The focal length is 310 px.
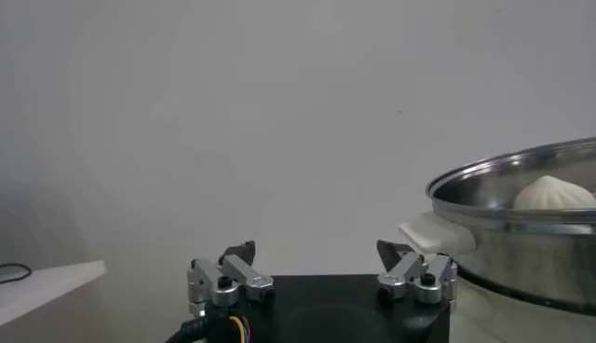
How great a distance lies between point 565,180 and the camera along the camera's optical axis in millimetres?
402

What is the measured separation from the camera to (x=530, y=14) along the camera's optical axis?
22.62 inches

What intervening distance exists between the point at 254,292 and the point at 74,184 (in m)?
0.669

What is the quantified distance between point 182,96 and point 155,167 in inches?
6.23

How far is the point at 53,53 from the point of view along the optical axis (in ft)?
2.012

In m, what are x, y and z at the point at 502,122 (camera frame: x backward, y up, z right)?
(-0.602, 0.103, 0.400)

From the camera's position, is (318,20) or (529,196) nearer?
(529,196)

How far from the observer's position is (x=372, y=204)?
63.5 centimetres

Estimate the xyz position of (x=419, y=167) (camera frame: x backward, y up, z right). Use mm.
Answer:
(-621, 14, 241)

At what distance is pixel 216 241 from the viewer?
0.657 metres

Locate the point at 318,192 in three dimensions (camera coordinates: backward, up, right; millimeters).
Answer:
(-636, -37, 36)

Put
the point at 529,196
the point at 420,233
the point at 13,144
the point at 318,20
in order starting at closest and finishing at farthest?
the point at 420,233 < the point at 529,196 < the point at 318,20 < the point at 13,144

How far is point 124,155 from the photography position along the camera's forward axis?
25.09 inches

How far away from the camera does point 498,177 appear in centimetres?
41.6

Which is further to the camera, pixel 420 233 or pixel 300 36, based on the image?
pixel 300 36

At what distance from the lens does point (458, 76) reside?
0.595 meters

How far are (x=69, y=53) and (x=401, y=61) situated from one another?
66.7 cm

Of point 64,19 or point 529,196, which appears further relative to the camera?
point 64,19

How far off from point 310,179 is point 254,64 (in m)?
0.254

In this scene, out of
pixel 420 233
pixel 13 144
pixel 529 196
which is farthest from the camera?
pixel 13 144

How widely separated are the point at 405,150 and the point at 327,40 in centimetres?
26.7

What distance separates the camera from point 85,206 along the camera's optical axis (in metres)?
0.654

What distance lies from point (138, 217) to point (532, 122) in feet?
2.733
